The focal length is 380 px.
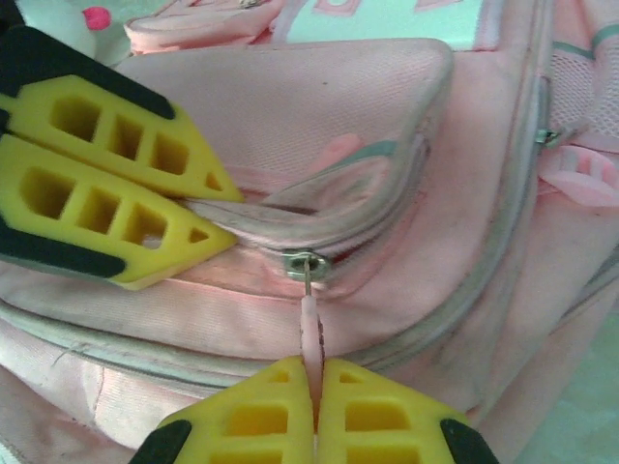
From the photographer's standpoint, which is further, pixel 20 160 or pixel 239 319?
pixel 239 319

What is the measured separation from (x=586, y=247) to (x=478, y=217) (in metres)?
0.056

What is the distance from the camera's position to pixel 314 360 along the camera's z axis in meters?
0.085

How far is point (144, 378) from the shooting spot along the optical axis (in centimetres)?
12.4

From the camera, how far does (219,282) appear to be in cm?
12.7

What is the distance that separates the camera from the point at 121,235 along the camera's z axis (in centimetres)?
9.8

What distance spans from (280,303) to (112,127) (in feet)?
0.226

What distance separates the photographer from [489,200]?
13.5cm

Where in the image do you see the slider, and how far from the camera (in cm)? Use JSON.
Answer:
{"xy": [308, 263], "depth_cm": 10.5}

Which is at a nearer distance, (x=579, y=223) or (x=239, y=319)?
(x=239, y=319)

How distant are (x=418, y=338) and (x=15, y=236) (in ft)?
0.345

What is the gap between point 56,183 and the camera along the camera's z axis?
94 mm

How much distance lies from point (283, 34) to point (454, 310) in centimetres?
18.4

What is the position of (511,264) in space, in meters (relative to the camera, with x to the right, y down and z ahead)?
(0.073, 0.010, 0.136)

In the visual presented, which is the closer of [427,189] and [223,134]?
[427,189]

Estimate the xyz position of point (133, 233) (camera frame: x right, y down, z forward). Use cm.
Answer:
(-4.9, -0.1, 10.5)

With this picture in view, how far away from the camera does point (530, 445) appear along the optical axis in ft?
0.534

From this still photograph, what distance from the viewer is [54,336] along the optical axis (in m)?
0.133
